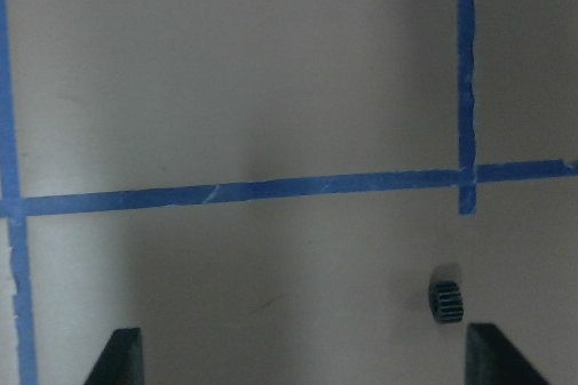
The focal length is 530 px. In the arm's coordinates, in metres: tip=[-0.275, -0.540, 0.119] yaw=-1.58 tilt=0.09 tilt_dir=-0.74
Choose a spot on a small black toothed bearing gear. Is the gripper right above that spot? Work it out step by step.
Small black toothed bearing gear: pixel (445, 298)
Spot straight below the gripper: (270, 242)
Gap right in the picture ≈ 0.096 m
Gap up in the picture ≈ -0.033 m
Picture right, in the arm's axes = (cos(yaw), sin(yaw)) = (cos(-1.58), sin(-1.58)) = (-0.009, -1.000)
Picture up, in the arm's axes = (-sin(yaw), cos(yaw)) = (1.000, -0.009)
Move = gap right × picture right + gap up × picture up = 0.096 × (-0.009, -1.000) + (-0.033) × (1.000, -0.009) = (-0.034, -0.096) m
Target = tip + move = (-0.275, -0.540) + (-0.034, -0.096) = (-0.309, -0.636) m
Distance to move = √((-0.034)² + (-0.096)²) = 0.102 m
Lined up (within 0.02 m)? 0.102 ≥ 0.02, so no
